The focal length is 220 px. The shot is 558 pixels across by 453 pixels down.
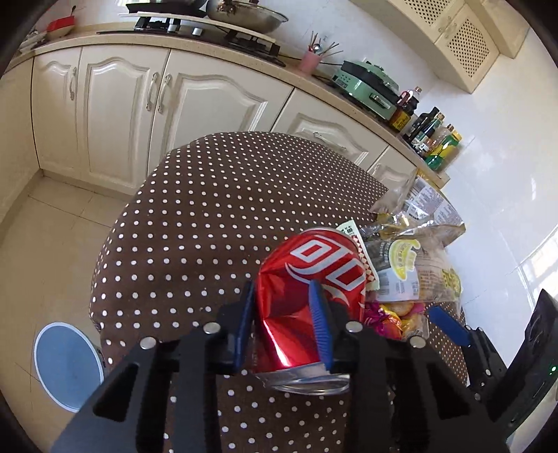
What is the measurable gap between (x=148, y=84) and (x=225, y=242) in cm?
68.4

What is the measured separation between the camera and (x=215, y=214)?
0.180 meters

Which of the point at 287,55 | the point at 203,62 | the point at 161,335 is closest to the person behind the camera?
the point at 161,335

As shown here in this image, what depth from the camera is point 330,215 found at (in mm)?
259

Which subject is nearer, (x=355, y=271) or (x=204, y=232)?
(x=355, y=271)

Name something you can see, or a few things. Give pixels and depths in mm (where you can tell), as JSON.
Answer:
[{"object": "crushed red soda can", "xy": [306, 279], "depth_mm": 117}, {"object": "light blue bin", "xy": [66, 362]}, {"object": "white tiled wall", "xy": [505, 174]}, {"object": "brown polka-dot cloth", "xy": [209, 216], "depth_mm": 176}]

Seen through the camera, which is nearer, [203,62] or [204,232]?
[204,232]

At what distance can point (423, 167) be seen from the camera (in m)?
0.743

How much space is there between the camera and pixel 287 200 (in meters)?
0.236

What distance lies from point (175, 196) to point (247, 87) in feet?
1.765

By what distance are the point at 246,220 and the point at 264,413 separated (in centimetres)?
15.7

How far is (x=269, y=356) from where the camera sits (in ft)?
0.293

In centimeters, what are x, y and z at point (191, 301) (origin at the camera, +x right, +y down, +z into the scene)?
(-5.8, 4.4, 12.6)

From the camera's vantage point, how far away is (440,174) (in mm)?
812

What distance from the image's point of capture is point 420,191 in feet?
0.856

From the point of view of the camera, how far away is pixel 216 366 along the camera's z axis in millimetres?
61

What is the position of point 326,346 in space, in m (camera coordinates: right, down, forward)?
(0.017, 0.042, 0.071)

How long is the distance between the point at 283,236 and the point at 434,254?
0.173 metres
